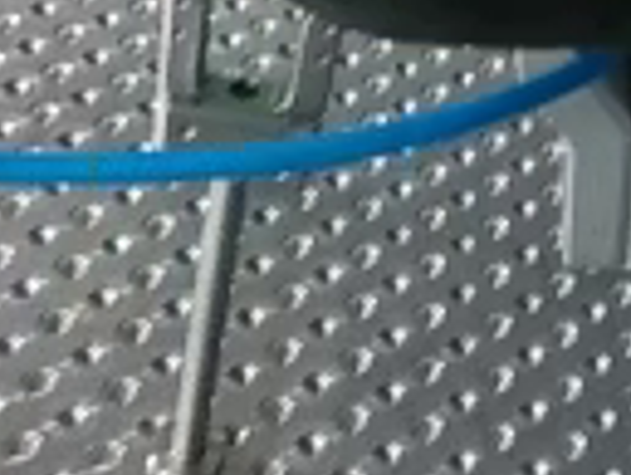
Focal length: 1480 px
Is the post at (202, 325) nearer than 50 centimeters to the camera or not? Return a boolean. True
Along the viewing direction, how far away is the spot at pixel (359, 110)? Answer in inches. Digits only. 19.2
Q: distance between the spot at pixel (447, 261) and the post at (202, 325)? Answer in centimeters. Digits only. 12.3
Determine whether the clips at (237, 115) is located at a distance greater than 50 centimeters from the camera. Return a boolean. False
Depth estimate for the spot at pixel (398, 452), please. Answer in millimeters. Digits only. 397
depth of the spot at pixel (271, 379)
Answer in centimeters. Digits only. 40.6
